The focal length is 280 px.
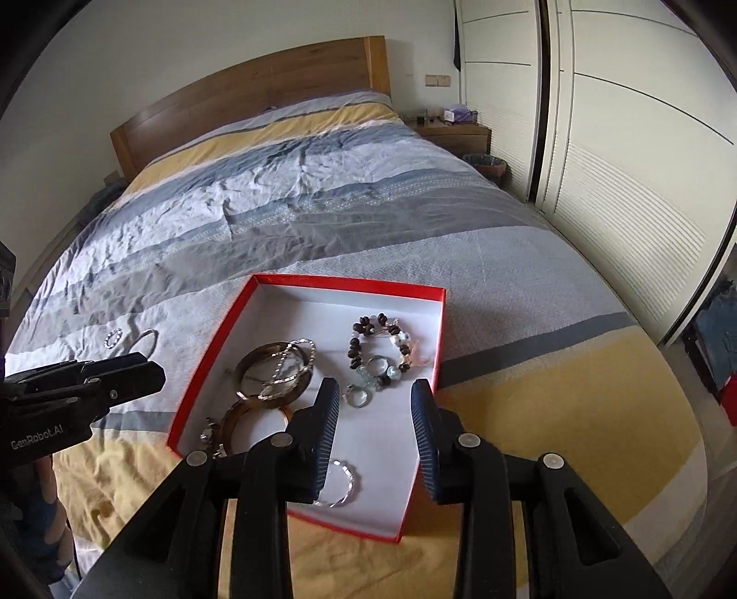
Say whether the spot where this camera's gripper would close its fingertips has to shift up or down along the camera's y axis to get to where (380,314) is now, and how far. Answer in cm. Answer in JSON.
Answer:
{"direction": "up", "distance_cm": 3.6}

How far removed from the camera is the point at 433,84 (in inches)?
53.34

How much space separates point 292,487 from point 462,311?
0.798ft

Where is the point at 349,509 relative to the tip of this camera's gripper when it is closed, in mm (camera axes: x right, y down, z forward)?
(-20, 107, 44)

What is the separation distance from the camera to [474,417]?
0.203 metres

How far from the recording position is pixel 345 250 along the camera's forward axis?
1.186ft

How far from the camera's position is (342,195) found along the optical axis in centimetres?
50.8

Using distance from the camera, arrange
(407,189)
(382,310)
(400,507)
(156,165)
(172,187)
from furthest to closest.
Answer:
(156,165) > (172,187) > (407,189) > (382,310) > (400,507)

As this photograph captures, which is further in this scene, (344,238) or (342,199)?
(342,199)

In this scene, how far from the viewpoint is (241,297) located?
27.8cm

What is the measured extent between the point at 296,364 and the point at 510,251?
29.1 cm

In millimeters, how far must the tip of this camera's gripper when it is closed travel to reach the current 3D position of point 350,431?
104

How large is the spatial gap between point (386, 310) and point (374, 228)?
0.171m

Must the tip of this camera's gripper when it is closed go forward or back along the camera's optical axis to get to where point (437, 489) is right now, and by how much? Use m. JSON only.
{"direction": "back", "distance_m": 0.065}

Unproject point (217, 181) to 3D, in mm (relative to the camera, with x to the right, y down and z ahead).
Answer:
(-511, -429, 745)

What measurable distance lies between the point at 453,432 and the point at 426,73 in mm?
1994

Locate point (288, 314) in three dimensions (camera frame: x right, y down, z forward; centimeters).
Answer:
(-9.3, 0.0, 29.4)

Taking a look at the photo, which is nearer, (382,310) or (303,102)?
(382,310)

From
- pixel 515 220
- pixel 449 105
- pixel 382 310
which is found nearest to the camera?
pixel 382 310

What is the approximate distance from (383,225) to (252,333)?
0.239 meters

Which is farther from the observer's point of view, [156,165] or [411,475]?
[156,165]

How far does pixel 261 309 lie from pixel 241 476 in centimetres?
25.8

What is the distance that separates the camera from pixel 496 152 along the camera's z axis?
4.308 ft

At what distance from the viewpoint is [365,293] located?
0.898 ft

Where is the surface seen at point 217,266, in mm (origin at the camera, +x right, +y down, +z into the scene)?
(-242, -73, 385)

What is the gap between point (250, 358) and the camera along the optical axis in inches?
10.03

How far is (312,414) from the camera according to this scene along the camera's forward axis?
9.1 centimetres
